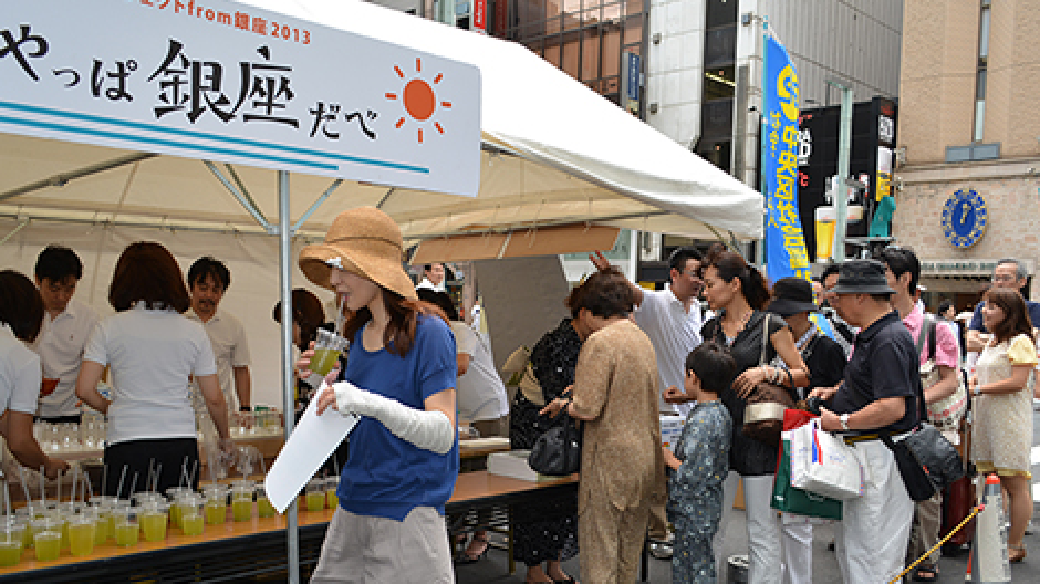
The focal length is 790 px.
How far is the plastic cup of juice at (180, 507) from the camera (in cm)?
298.6
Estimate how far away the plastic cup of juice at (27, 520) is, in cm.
267.6
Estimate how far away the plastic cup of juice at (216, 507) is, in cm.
305.9
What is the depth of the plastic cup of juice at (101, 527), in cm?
278.9
